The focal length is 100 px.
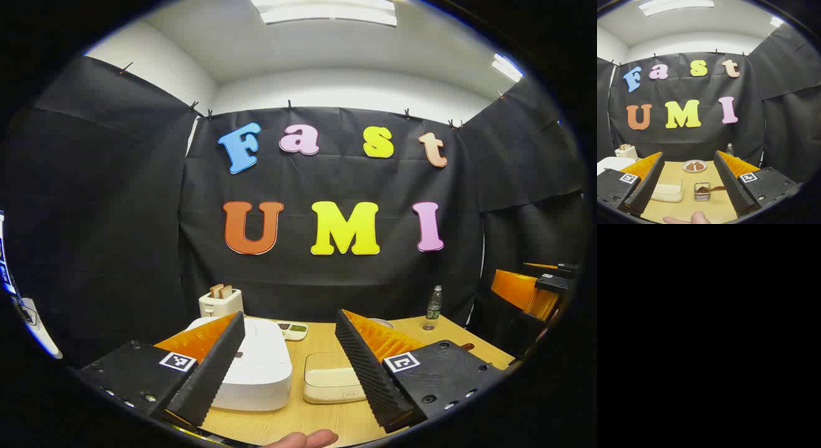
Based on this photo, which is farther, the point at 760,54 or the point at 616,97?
the point at 760,54

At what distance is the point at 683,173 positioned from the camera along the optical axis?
609mm

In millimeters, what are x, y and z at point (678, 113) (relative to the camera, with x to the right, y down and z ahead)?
(-305, 16, 979)

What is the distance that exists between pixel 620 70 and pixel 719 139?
159.3 cm

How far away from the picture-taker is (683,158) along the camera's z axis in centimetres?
90.2

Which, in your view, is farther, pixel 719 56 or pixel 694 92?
pixel 719 56

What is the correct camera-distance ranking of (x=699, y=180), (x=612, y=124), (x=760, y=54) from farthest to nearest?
(x=760, y=54)
(x=612, y=124)
(x=699, y=180)

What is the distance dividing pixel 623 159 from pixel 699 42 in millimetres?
2197

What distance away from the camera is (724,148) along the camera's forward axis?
978 millimetres

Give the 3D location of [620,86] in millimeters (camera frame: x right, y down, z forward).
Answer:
(-1054, -375, 822)

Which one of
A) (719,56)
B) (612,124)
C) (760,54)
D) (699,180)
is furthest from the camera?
(719,56)

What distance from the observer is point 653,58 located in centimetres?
98.5

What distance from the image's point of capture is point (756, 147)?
1.017 metres

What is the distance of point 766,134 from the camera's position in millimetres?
1001

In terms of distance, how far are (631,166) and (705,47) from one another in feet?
5.637

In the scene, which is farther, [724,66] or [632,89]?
[724,66]

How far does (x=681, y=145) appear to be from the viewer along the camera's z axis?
0.918 meters

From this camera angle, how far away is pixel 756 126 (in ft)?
3.416

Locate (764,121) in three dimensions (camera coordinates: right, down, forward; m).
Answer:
(0.671, 0.115, 1.053)

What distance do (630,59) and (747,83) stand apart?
6.679 feet

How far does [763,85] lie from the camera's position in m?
1.029

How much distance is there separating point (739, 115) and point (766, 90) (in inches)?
18.71

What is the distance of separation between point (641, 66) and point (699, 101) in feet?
3.005
